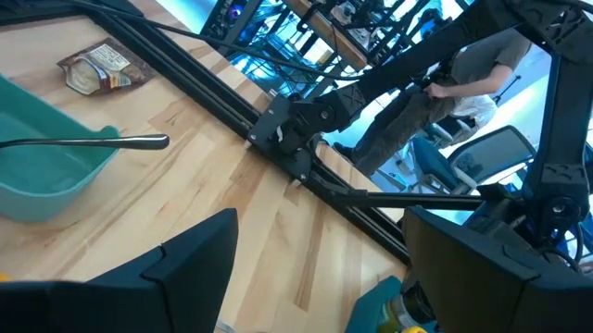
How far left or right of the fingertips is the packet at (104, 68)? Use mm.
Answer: 251 millimetres left
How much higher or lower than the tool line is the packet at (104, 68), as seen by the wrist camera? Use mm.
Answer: 47 millimetres up
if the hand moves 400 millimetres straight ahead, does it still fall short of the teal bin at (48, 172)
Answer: no
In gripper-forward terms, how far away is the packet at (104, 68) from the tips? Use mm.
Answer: around 289 millimetres
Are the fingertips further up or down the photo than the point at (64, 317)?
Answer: up
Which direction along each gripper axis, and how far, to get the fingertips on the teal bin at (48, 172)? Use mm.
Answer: 248 millimetres left, then 44 millimetres down, then 166 millimetres forward
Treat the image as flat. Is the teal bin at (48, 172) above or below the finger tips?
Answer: above
